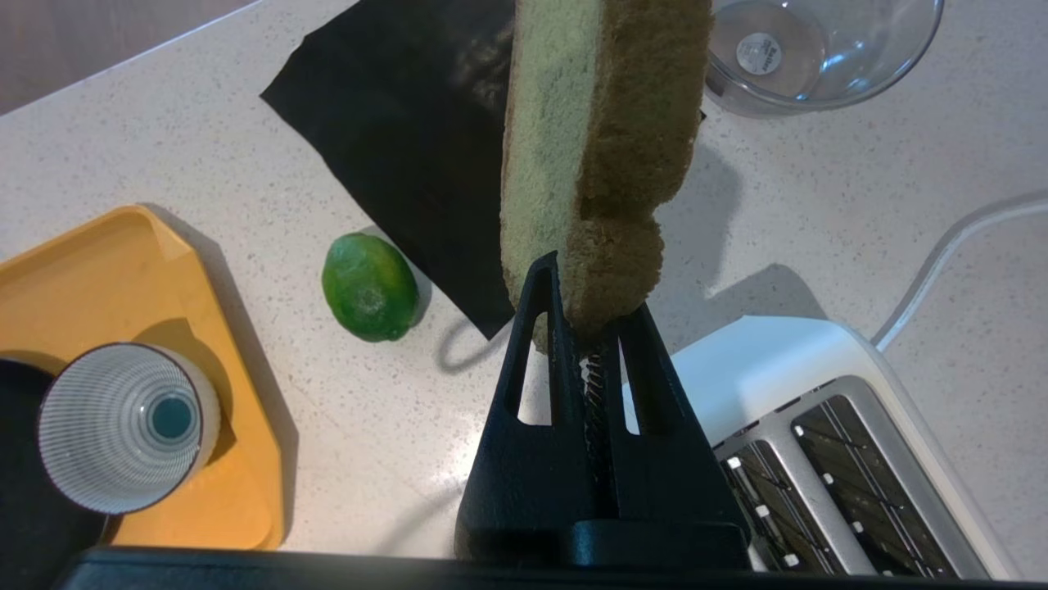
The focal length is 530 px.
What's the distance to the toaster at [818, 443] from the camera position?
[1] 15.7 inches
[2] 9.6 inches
[2] 9.6 inches
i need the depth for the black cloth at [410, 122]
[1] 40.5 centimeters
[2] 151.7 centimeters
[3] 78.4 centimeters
[1] 40.5 centimeters
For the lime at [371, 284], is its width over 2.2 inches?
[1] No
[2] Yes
[2] Yes
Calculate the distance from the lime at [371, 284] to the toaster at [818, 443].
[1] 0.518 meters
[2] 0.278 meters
[2] 0.278 meters
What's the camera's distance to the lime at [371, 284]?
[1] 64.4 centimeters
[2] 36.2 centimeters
[2] 36.2 centimeters
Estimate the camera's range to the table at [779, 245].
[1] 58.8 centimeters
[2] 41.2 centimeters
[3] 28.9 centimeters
[2] 41.2 centimeters
